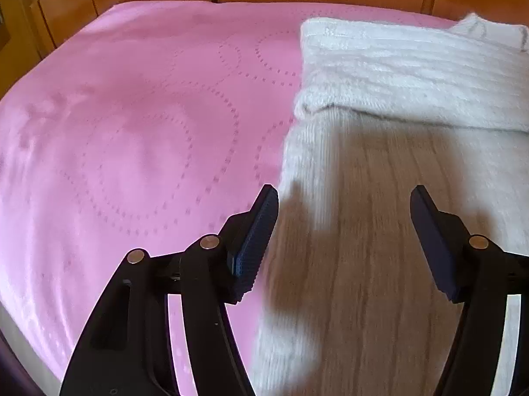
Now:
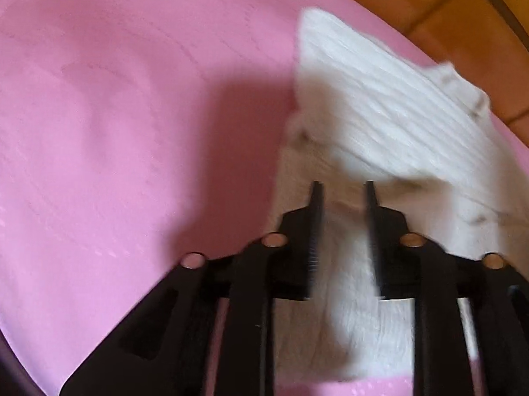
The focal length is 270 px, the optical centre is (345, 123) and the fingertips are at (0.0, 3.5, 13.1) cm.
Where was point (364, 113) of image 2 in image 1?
[364, 75]
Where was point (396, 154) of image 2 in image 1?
[407, 97]
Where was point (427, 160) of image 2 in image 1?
[451, 95]
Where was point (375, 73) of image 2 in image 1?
[379, 44]
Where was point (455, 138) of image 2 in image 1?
[488, 70]
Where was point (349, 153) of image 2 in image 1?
[350, 110]
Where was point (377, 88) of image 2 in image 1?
[381, 55]
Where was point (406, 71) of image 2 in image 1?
[414, 31]
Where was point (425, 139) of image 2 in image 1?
[446, 78]
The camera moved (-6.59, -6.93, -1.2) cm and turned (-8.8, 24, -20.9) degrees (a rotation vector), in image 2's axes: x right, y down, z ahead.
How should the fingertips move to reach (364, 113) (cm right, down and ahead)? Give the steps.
Match in image 1: (364, 75)
Lens distortion: small
Without the rotation = (364, 75) rotated by (8.8, -24, 20.9) degrees = (274, 17)
Shift in y = 17 − 113 = -96 px
Pixels from centre = 17 − 123 = -106 px
Depth = (focal length × move down − pixels from centre × move ahead) ÷ shift = (270 × (-6.93) − (-106) × (-1.2)) ÷ (-96) = (-1871.1 − 127.2) ÷ (-96) = -1998.3 ÷ (-96) = 20.8 cm
Right of the camera = (x − centre x) × depth ÷ focal length = (364 − 345) × 20.8 ÷ 270 = 1.5 cm
Down from the camera = (y − centre y) × depth ÷ focal length = (113 − 123) × 20.8 ÷ 270 = -0.8 cm
From the fingertips = (right, down, depth) − fingertips = (1.5, -0.8, 20.8) − (0.0, 3.5, 13.1) = (1.5, -4.3, 7.7) cm
Would the fingertips close on that exact spot? no
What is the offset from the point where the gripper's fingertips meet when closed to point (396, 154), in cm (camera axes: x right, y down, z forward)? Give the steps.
Match in image 1: (407, 97)
Lens distortion: small
Without the rotation = (407, 97) rotated by (8.8, -24, 20.9) degrees = (308, 59)
Shift in y = 59 − 154 = -95 px
Pixels from centre = 59 − 123 = -64 px
Depth = (focal length × move down − pixels from centre × move ahead) ÷ shift = (270 × (-6.93) − (-64) × (-1.2)) ÷ (-95) = (-1871.1 − 76.8) ÷ (-95) = -1947.9 ÷ (-95) = 20.5 cm
Right of the camera = (x − centre x) × depth ÷ focal length = (396 − 345) × 20.5 ÷ 270 = 3.9 cm
Down from the camera = (y − centre y) × depth ÷ focal length = (154 − 123) × 20.5 ÷ 270 = 2.4 cm
From the fingertips = (right, down, depth) − fingertips = (3.9, 2.4, 20.5) − (0.0, 3.5, 13.1) = (3.9, -1.1, 7.4) cm
Would the fingertips close on that exact spot? no
